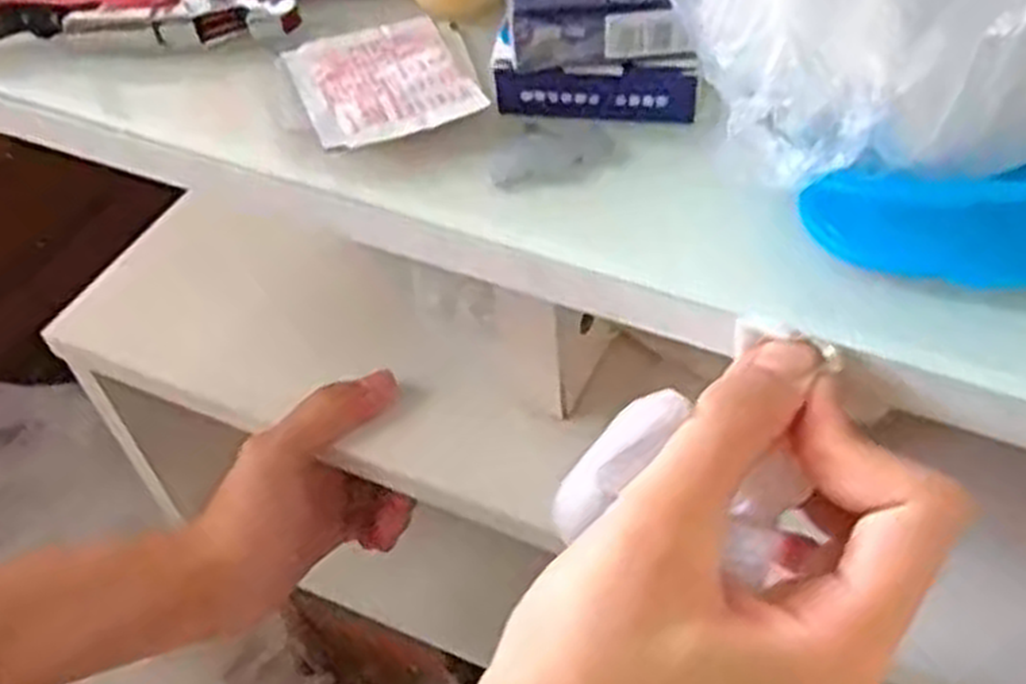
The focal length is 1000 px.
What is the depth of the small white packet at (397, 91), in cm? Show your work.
Endpoints: (298, 104), (471, 60)
True size ≈ 5.4 cm
Size in the image = √((471 − 298)² + (104 − 60)²) = 179 px
Depth = focal length × true size ÷ size in the image = 1000 × 5.4 ÷ 179 = 30.2 cm
